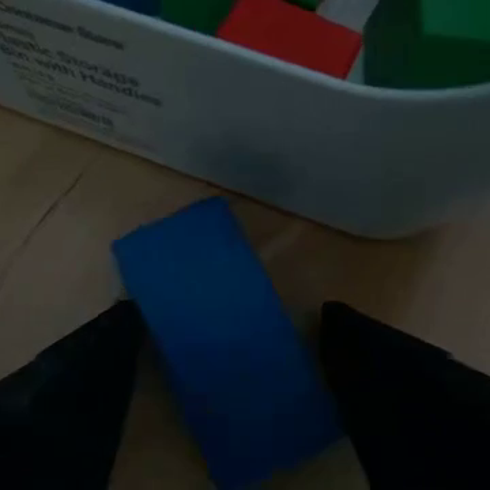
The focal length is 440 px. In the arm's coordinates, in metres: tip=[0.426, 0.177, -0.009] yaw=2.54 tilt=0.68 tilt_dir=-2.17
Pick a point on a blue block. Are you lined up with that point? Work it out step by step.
Blue block: at (223, 340)
Spot straight below the gripper: (231, 322)
Offset right in the image ≈ -0.003 m
Offset up in the image ≈ -0.006 m
Image right, in the arm's axes = (cos(yaw), sin(yaw)) = (cos(2.54), sin(2.54)) = (-0.824, 0.566)
Image up, in the arm's axes = (-sin(yaw), cos(yaw)) = (-0.566, -0.824)
Move = offset right × image right + offset up × image up = -0.003 × (-0.824, 0.566) + (-0.006) × (-0.566, -0.824) = (0.006, 0.003) m
New position = tip + move = (0.426, 0.177) + (0.006, 0.003) = (0.432, 0.180) m
Distance to move = √(0.006² + 0.003²) = 0.007 m
Lined up (within 0.02 m)? 0.007 < 0.02, so yes
